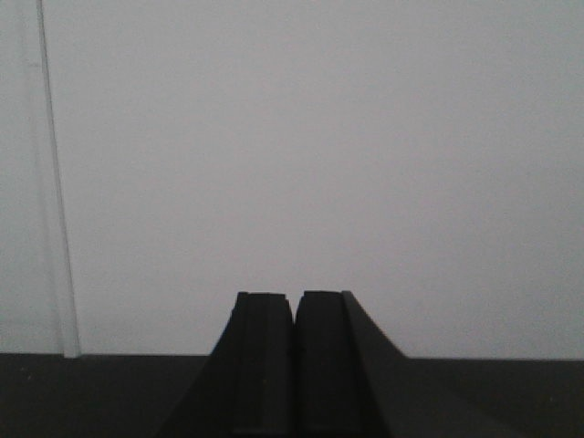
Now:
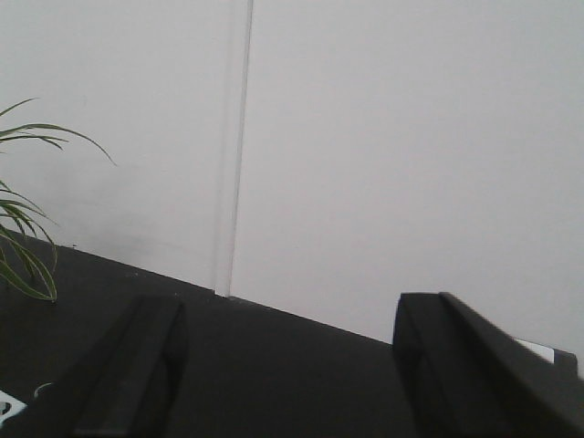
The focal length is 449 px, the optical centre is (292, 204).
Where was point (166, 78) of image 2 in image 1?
out of view
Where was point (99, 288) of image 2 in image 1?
out of view
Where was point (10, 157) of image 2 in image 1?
out of view
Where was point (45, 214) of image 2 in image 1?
out of view
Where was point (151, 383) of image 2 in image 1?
on the gripper
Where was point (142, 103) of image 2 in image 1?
out of view
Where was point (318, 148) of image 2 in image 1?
[140, 201]
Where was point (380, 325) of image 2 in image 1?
hidden
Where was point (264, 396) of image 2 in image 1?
out of view
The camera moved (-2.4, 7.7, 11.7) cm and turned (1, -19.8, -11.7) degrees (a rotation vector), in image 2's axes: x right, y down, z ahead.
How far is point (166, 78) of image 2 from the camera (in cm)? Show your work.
Same point in image 1: out of view, so can't triangulate
Estimated depth: about 85.2 cm
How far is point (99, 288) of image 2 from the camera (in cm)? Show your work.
Same point in image 1: out of view, so can't triangulate
Estimated depth: about 83.2 cm
